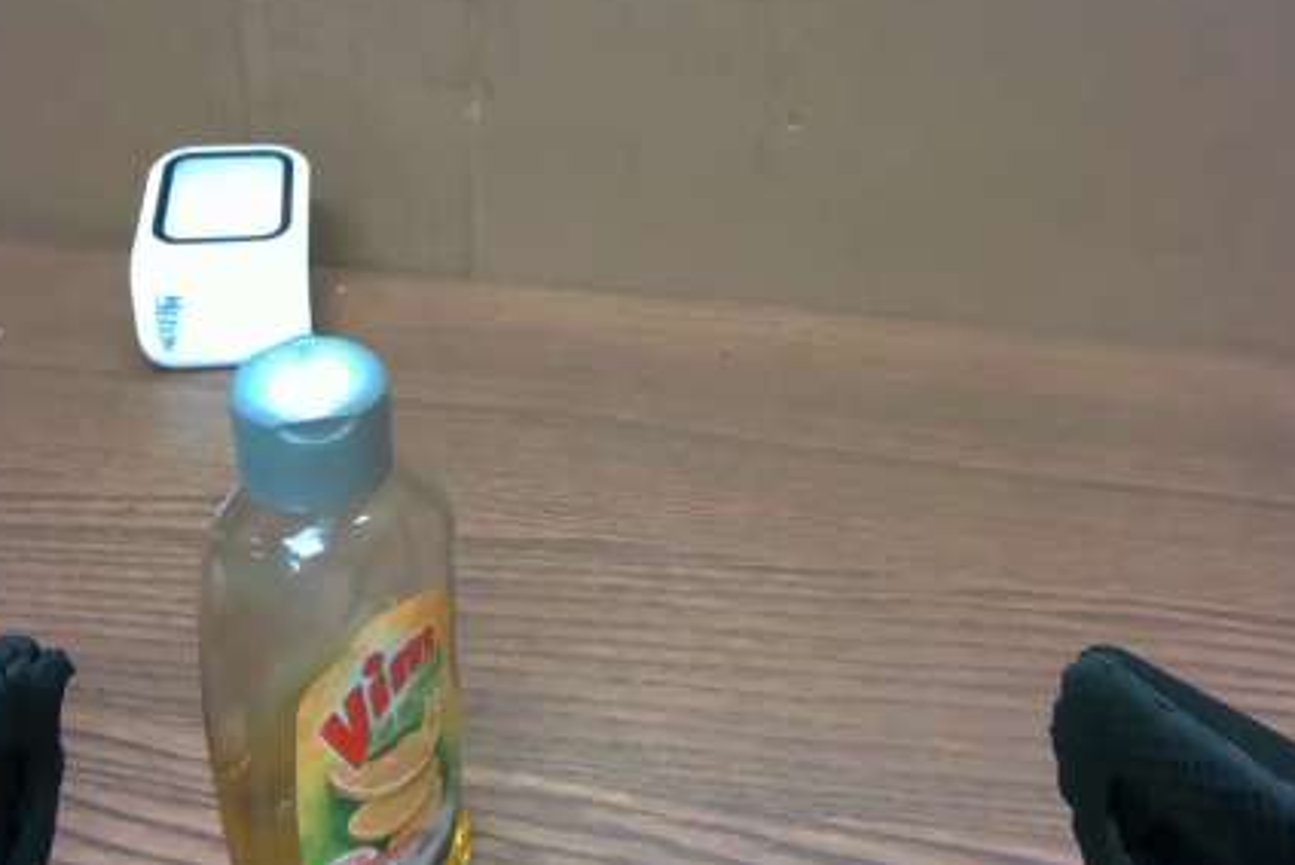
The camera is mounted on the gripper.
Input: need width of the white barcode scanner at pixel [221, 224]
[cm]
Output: 8.8 centimeters
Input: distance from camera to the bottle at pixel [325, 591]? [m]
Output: 0.198 meters
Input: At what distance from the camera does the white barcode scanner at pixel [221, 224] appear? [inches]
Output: 21.0 inches
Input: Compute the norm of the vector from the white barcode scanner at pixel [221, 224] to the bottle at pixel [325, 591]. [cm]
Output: 38.0 centimeters
